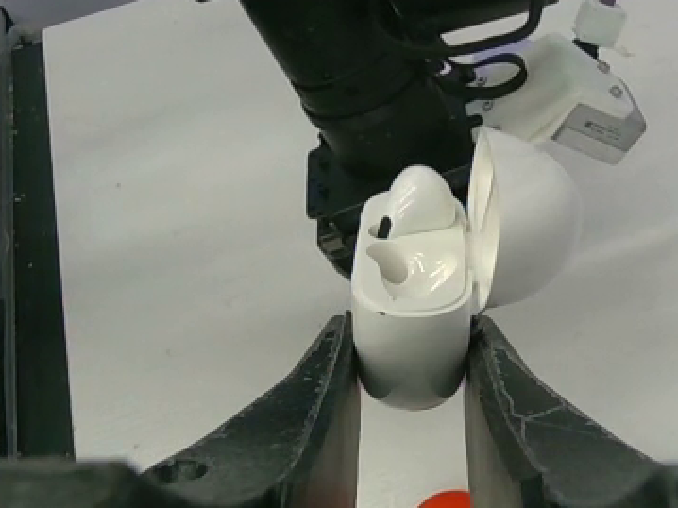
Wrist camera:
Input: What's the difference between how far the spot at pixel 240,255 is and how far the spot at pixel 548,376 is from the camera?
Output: Roughly 0.094 m
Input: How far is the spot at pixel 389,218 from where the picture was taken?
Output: Roughly 0.135 m
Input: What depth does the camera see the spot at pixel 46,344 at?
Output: Roughly 0.474 m
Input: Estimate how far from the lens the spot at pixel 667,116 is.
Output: Roughly 0.488 m
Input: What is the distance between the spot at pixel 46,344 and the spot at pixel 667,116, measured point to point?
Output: Roughly 0.433 m
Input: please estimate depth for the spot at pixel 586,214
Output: Roughly 0.450 m
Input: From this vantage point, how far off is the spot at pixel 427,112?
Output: Roughly 0.311 m
